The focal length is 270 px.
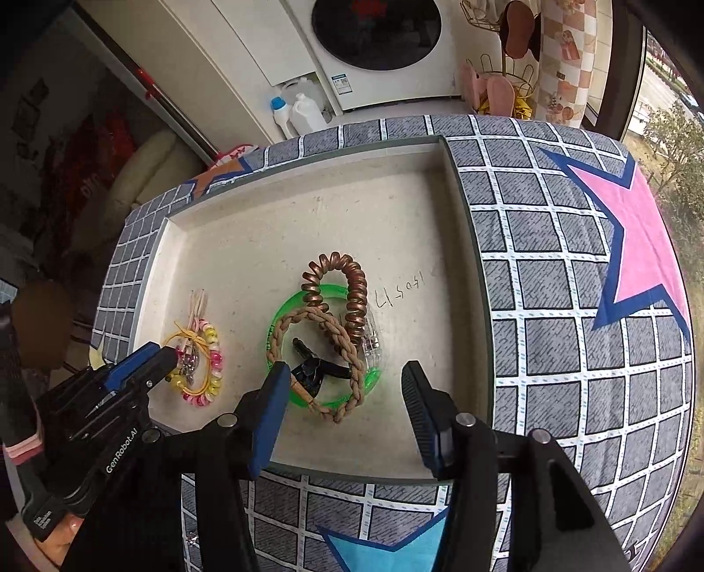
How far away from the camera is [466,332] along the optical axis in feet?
0.471

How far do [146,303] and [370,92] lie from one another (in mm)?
1263

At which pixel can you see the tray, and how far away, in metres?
[467,247], 0.146 metres

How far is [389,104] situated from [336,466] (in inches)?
55.62

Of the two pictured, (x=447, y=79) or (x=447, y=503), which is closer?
(x=447, y=503)

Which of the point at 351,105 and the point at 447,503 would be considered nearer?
the point at 447,503

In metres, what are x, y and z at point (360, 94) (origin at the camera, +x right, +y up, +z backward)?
(0.074, 0.958, -0.995)

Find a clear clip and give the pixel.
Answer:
[372, 341]

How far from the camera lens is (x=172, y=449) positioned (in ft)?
0.210

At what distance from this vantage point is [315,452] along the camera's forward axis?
0.494 ft

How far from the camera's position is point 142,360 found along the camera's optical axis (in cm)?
15.8

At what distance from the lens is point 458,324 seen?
5.80 inches

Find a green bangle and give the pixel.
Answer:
(294, 301)

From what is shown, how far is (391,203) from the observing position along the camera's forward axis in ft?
0.625

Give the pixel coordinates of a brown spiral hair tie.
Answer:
(354, 291)

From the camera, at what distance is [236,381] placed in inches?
7.25

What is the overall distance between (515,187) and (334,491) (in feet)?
0.816

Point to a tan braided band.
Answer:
(308, 319)

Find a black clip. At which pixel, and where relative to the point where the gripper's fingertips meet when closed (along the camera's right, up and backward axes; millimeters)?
[310, 370], offset (-20, -3, -20)

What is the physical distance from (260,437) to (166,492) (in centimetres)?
3.6

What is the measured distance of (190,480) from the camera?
0.565 feet

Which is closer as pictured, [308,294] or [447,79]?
[308,294]

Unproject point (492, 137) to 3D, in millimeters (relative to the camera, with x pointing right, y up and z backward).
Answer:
(130, 143, -180)
